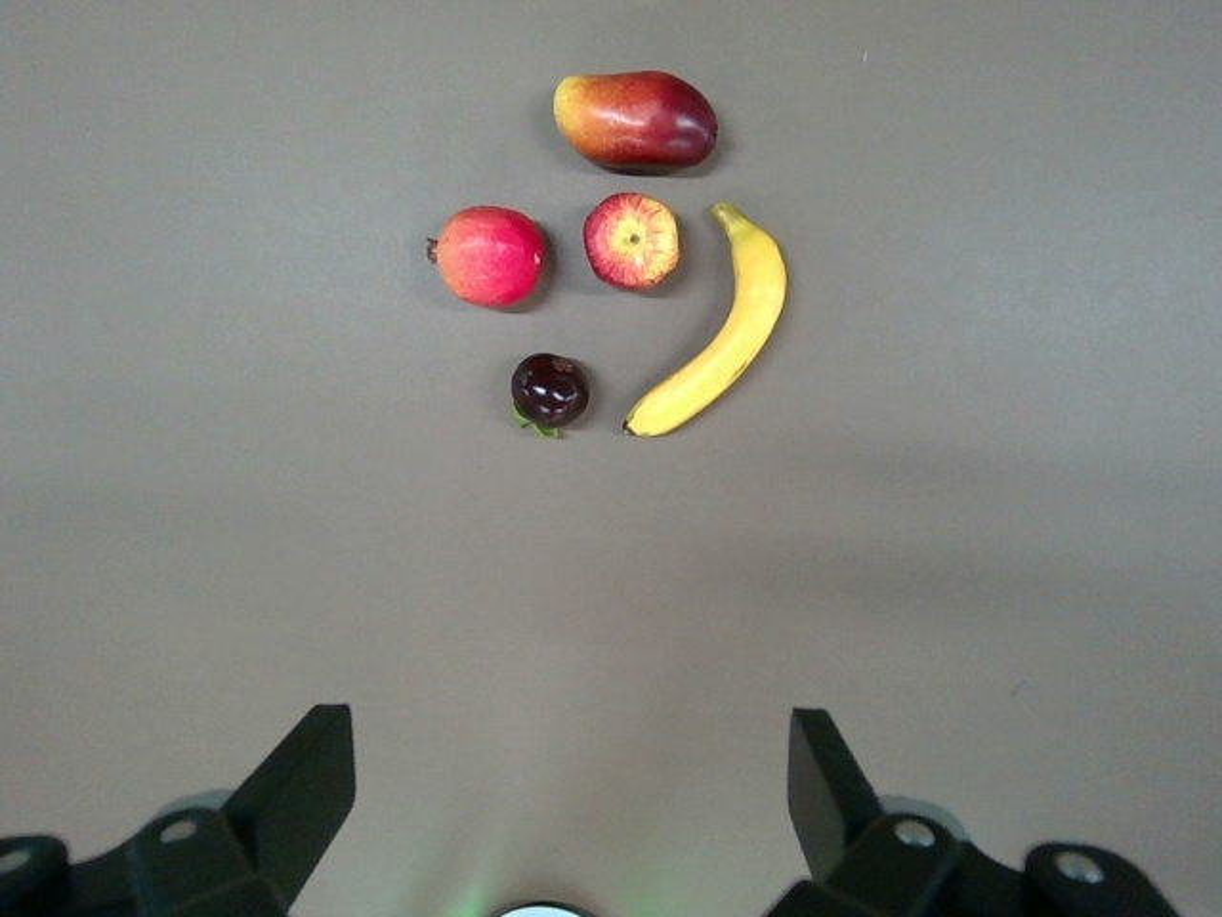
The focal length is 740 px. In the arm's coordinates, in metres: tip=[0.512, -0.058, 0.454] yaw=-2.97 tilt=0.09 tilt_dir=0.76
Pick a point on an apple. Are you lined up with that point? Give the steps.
Apple: at (631, 234)
Spot straight below the gripper: (645, 465)
Error right in the image ~ -0.006 m
Error up in the image ~ 0.176 m
Image right, in the arm's axes = (cos(yaw), sin(yaw)) = (cos(-2.97), sin(-2.97)) = (-0.985, -0.171)
Image up, in the arm's axes = (-sin(yaw), cos(yaw)) = (0.171, -0.985)
Move = error right * image right + error up * image up = -0.006 * (-0.985, -0.171) + 0.176 * (0.171, -0.985) = (0.036, -0.172) m
Goal = tip + move = (0.512, -0.058) + (0.036, -0.172) = (0.548, -0.230) m
Distance to move = sqrt(0.036**2 + (-0.172)**2) = 0.176 m
Lined up (within 0.02 m)? 0.176 >= 0.02, so no
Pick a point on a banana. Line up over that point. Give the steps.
Banana: at (694, 386)
Spot straight below the gripper: (645, 465)
Error right in the image ~ 0.039 m
Error up in the image ~ 0.066 m
Image right, in the arm's axes = (cos(yaw), sin(yaw)) = (cos(-2.97), sin(-2.97)) = (-0.985, -0.171)
Image up, in the arm's axes = (-sin(yaw), cos(yaw)) = (0.171, -0.985)
Move = error right * image right + error up * image up = 0.039 * (-0.985, -0.171) + 0.066 * (0.171, -0.985) = (-0.027, -0.072) m
Goal = tip + move = (0.512, -0.058) + (-0.027, -0.072) = (0.485, -0.130) m
Distance to move = sqrt((-0.027)**2 + (-0.072)**2) = 0.077 m
Lined up already (within 0.02 m)? 0.077 >= 0.02, so no
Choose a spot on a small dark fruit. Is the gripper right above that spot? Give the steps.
Small dark fruit: at (548, 386)
Spot straight below the gripper: (645, 465)
Error right in the image ~ -0.071 m
Error up in the image ~ 0.068 m
Image right, in the arm's axes = (cos(yaw), sin(yaw)) = (cos(-2.97), sin(-2.97)) = (-0.985, -0.171)
Image up, in the arm's axes = (-sin(yaw), cos(yaw)) = (0.171, -0.985)
Move = error right * image right + error up * image up = -0.071 * (-0.985, -0.171) + 0.068 * (0.171, -0.985) = (0.082, -0.055) m
Goal = tip + move = (0.512, -0.058) + (0.082, -0.055) = (0.594, -0.113) m
Distance to move = sqrt(0.082**2 + (-0.055)**2) = 0.099 m
Lined up (within 0.02 m)? 0.099 >= 0.02, so no
